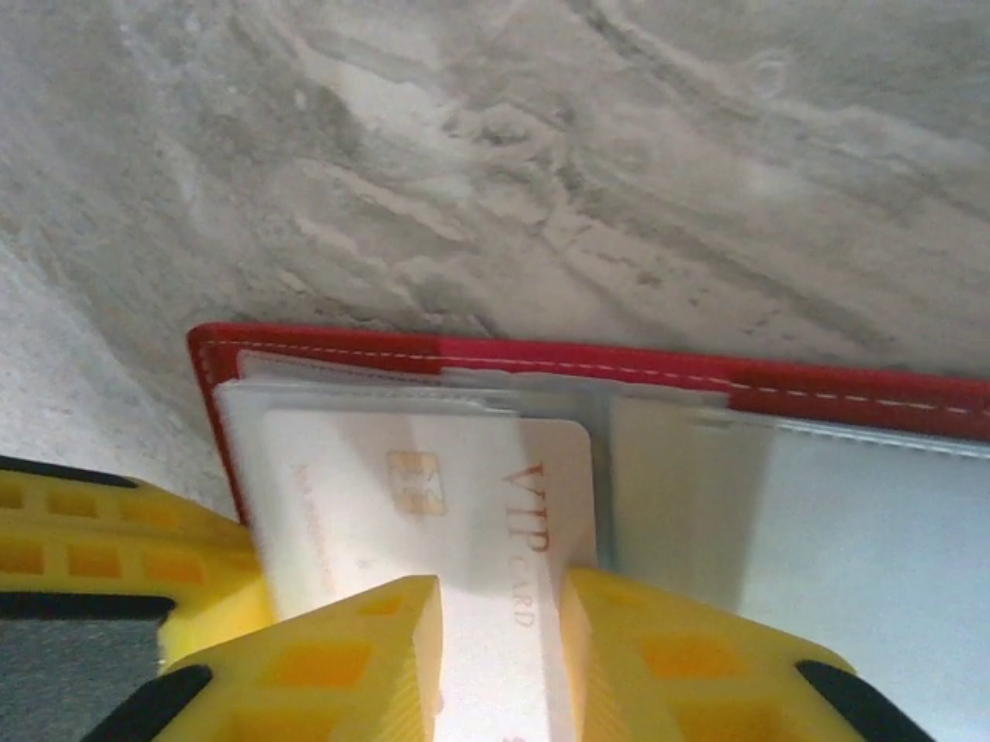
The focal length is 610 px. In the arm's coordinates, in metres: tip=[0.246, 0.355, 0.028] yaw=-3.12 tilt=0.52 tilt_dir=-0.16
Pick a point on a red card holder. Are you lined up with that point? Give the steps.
Red card holder: at (936, 405)
Where the gripper would land: (519, 580)
Gap right in the image ≈ 0.050 m
Gap up in the image ≈ 0.037 m
Image right, in the arm's axes = (cos(yaw), sin(yaw)) = (cos(-3.12), sin(-3.12)) = (-1.000, -0.022)
Image up, in the arm's axes = (-sin(yaw), cos(yaw)) = (0.022, -1.000)
Move = gap right * image right + gap up * image up = 0.050 * (-1.000, -0.022) + 0.037 * (0.022, -1.000) = (-0.049, -0.038) m
Goal = tip + move = (0.246, 0.355) + (-0.049, -0.038) = (0.197, 0.317) m
Distance to move = sqrt((-0.049)^2 + (-0.038)^2) = 0.062 m
Lined up (within 0.02 m)? 0.062 >= 0.02, so no
